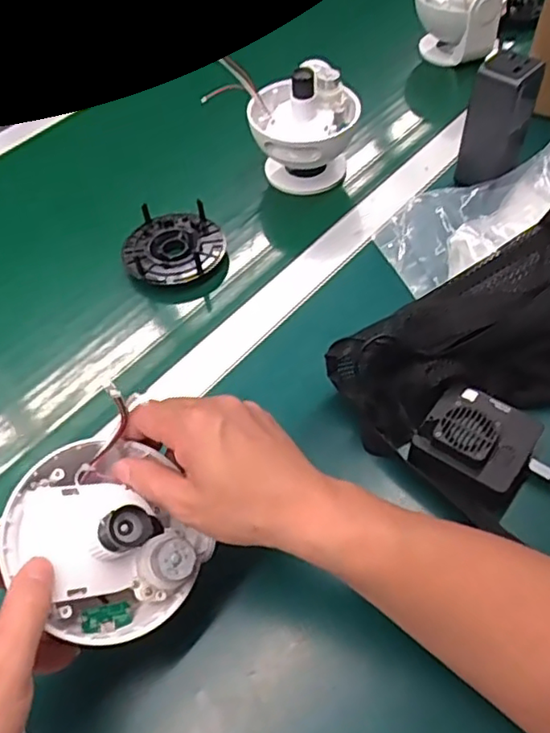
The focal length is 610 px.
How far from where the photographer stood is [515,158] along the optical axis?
24.29 inches

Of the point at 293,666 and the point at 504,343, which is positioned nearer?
the point at 293,666

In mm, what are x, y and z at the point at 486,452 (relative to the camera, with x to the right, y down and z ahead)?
(148, 60, 424)

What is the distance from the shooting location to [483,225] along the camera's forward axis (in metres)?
0.57

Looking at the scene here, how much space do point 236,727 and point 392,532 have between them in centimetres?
16.8

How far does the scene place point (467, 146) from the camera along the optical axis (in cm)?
60.9

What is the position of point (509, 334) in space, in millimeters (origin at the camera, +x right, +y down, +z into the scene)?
(179, -24, 464)

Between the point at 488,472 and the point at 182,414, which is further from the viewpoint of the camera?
the point at 488,472

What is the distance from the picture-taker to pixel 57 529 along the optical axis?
356 millimetres

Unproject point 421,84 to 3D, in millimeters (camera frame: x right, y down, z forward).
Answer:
(194, -372, 815)

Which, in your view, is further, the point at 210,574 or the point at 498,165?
the point at 498,165

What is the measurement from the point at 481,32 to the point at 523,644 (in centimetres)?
69.5

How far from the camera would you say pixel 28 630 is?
0.986 ft

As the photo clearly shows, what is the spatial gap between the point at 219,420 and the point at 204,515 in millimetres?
53

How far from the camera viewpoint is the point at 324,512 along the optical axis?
33.4 centimetres

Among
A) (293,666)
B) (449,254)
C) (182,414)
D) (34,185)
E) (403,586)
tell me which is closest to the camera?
(403,586)

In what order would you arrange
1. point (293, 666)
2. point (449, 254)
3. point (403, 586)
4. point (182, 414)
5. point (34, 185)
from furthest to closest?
point (34, 185) > point (449, 254) > point (293, 666) > point (182, 414) > point (403, 586)

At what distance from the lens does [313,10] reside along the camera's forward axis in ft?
2.66

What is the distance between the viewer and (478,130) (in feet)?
1.93

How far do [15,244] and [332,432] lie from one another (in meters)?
0.56

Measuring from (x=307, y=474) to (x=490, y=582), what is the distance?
0.372ft

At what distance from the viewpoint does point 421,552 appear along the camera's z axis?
1.060 ft

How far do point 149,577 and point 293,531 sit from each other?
0.09 metres
